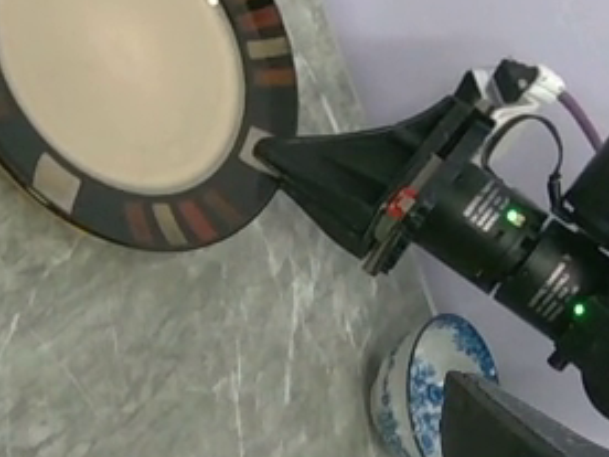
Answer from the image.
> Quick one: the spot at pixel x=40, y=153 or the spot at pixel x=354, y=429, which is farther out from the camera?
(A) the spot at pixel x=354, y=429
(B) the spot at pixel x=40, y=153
(A) the spot at pixel x=354, y=429
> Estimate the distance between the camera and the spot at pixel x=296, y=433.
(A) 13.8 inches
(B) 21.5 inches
(B) 21.5 inches
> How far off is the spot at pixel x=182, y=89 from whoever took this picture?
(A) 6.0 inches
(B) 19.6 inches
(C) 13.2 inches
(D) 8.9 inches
(B) 19.6 inches
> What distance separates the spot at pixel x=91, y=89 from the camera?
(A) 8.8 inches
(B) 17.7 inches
(B) 17.7 inches
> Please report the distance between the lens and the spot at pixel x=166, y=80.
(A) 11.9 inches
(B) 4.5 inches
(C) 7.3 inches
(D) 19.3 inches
(D) 19.3 inches
